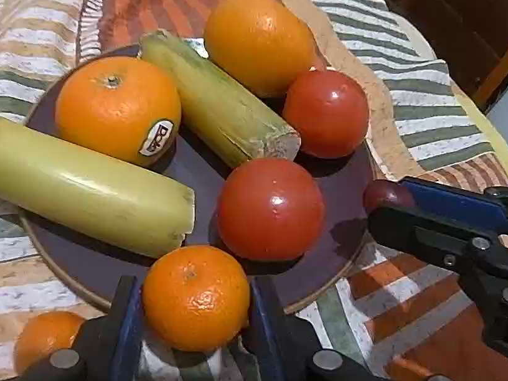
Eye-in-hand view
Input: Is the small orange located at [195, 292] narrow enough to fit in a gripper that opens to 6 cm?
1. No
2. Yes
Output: 2. Yes
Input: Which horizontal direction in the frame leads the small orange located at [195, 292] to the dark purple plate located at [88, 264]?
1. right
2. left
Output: 2. left
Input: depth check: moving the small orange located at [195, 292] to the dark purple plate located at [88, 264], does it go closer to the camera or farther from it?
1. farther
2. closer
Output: 1. farther
